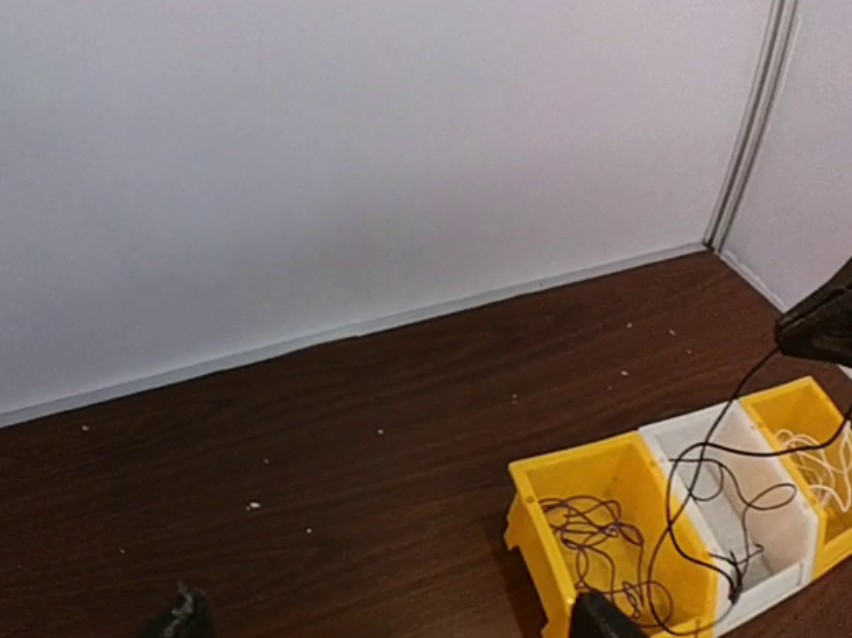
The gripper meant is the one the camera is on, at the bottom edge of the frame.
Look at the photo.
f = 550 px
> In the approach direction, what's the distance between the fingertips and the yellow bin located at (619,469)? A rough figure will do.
29 cm
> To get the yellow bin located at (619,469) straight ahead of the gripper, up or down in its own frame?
down
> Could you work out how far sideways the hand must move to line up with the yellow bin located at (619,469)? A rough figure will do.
right 19 cm
